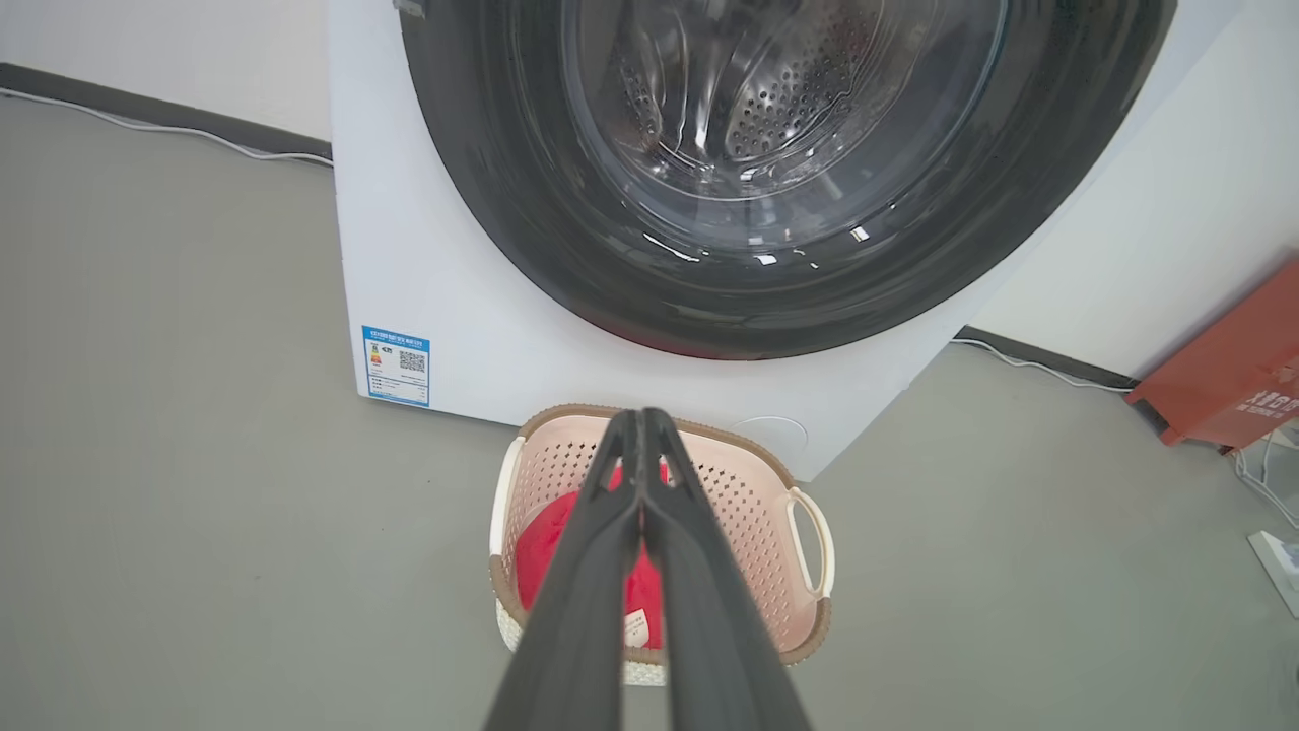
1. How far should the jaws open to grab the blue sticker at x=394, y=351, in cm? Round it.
7
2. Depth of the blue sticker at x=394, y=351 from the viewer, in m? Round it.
0.54
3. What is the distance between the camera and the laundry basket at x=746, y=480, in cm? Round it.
55
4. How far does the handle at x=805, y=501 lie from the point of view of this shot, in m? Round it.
0.48
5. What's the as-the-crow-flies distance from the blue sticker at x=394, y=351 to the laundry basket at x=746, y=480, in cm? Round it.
41
